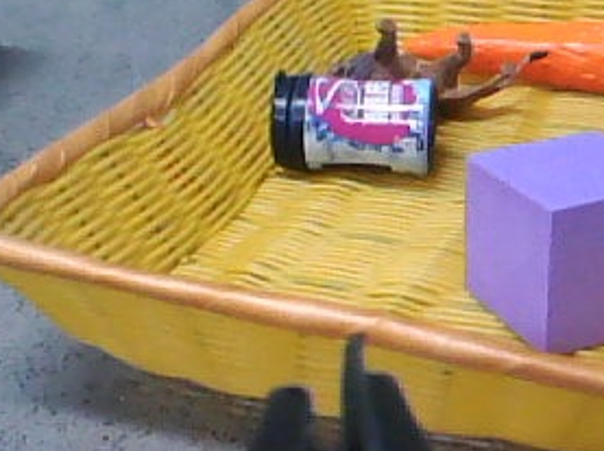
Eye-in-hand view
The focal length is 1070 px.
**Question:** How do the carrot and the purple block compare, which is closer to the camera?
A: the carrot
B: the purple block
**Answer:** B: the purple block

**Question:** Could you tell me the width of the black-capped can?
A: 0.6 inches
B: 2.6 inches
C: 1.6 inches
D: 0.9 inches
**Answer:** C: 1.6 inches

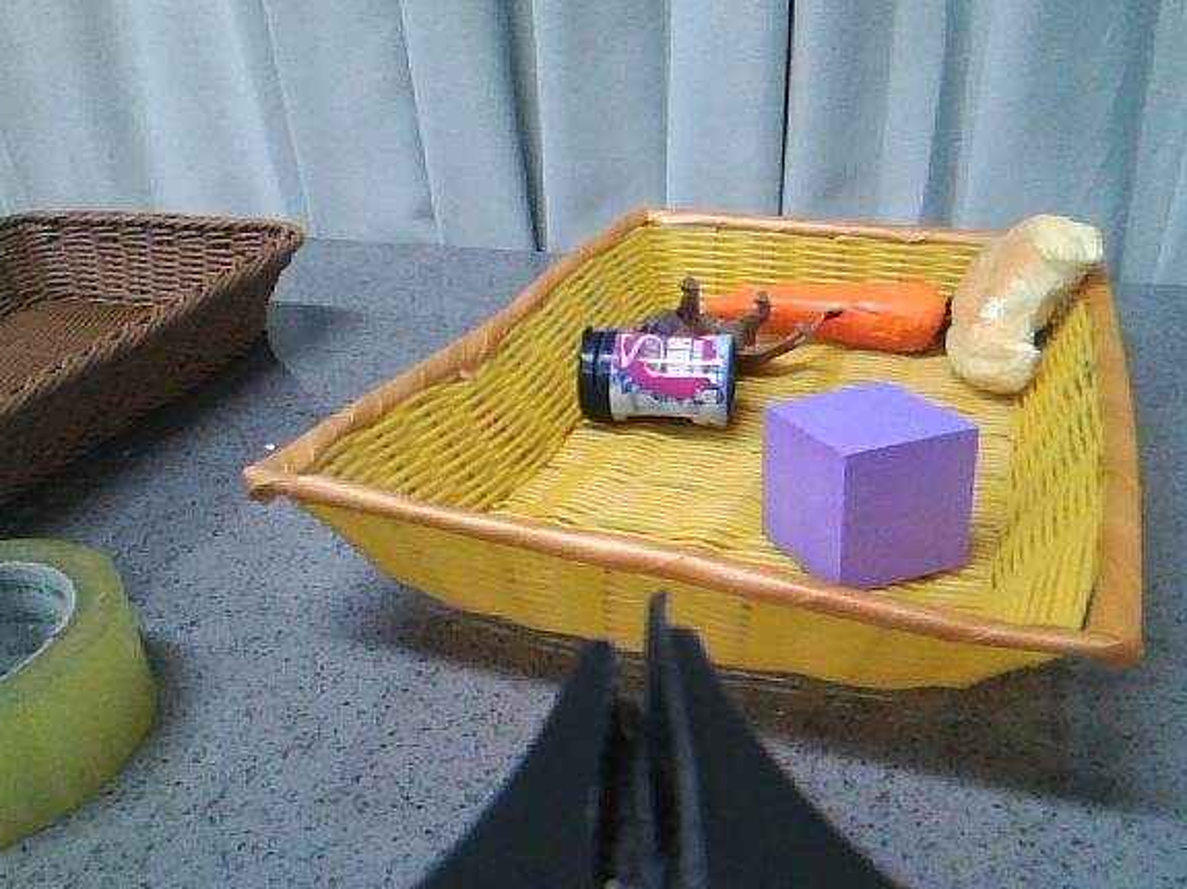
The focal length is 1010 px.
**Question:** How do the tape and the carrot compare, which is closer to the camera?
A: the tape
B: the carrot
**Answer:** A: the tape

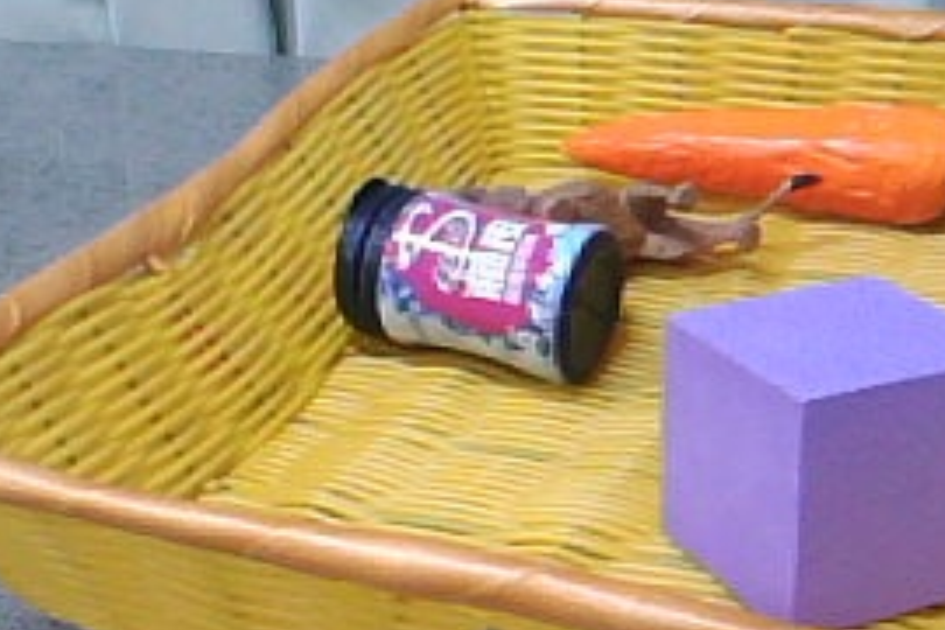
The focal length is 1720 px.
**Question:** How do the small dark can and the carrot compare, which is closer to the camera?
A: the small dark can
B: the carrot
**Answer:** A: the small dark can

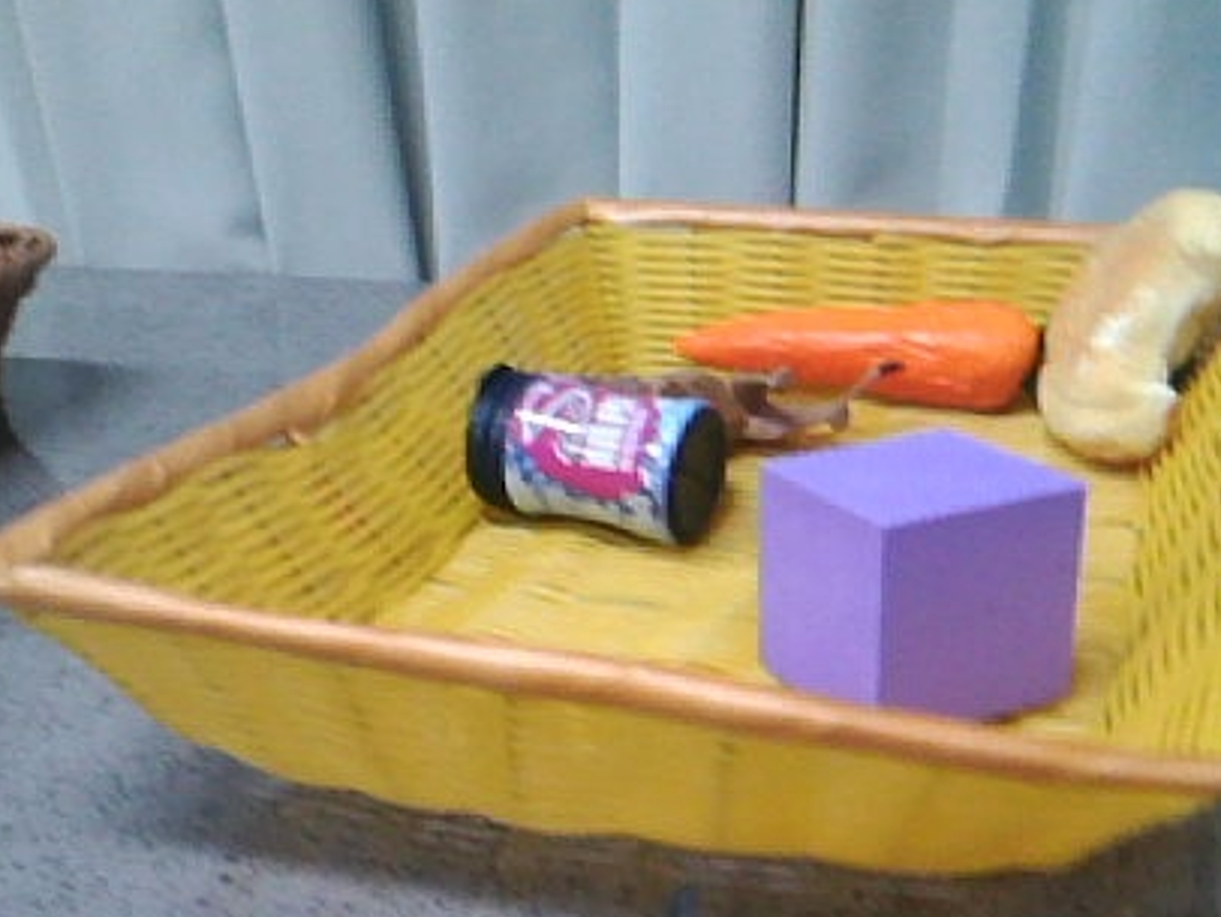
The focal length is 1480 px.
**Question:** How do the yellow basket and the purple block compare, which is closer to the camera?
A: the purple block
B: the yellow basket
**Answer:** A: the purple block

